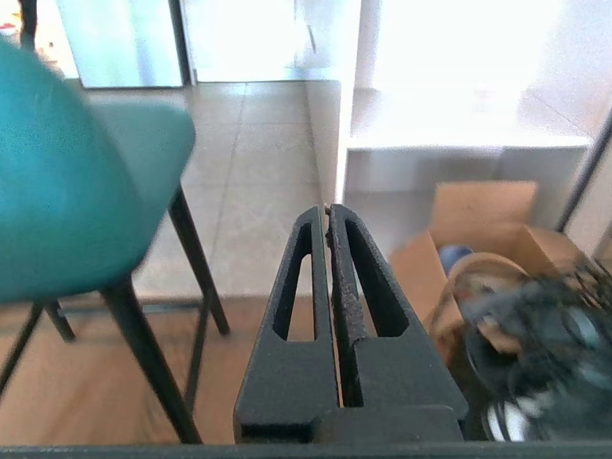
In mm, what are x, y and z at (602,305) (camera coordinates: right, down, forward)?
(466, 120, 651)

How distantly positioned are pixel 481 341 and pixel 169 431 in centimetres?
64.2

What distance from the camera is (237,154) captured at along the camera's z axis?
180.7cm

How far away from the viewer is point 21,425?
0.83m

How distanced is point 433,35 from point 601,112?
427 millimetres

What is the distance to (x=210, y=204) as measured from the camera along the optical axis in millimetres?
1495

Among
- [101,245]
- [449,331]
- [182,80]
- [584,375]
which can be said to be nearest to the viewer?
[101,245]

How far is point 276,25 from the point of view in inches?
93.12

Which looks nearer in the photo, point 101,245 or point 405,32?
point 101,245

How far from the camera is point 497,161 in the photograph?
4.224 feet

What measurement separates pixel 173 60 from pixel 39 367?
193.6 cm

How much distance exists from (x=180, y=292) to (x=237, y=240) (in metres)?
0.27

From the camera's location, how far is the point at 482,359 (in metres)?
0.63

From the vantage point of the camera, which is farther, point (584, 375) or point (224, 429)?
point (224, 429)

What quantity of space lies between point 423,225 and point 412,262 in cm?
24.5

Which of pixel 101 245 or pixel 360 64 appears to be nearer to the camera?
pixel 101 245

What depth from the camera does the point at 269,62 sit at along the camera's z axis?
249.5 cm

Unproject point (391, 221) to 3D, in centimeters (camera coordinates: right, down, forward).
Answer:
(24.6, -2.3, 119.4)

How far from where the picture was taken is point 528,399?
556 millimetres

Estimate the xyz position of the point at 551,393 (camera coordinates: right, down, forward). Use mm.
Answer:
(331, 221, 556)

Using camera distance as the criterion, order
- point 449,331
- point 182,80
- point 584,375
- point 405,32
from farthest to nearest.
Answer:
point 182,80 → point 405,32 → point 449,331 → point 584,375

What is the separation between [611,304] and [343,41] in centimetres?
62.6

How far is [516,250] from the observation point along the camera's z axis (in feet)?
3.36
